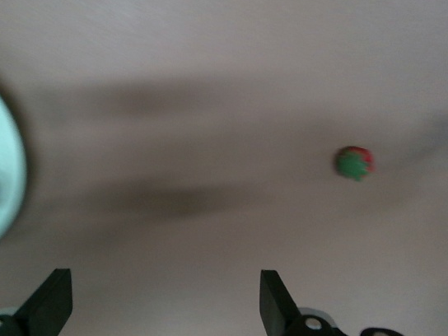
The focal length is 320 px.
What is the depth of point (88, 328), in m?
0.332
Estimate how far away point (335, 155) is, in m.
0.318
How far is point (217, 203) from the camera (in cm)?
31.2
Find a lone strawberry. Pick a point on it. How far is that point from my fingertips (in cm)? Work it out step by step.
Where the fingertips would meet: at (166, 276), depth ≈ 16.4 cm
Lone strawberry: at (353, 163), depth ≈ 30.3 cm
Forward = object depth - fingertip depth = 30.3 - 16.4 = 13.9 cm
Right of the fingertips ≈ 17.0 cm
Down from the fingertips ≈ -5.5 cm
Total distance = sqrt(forward^2 + right^2 + down^2) = sqrt(13.9^2 + 17.0^2 + (-5.5)^2) = 22.6 cm
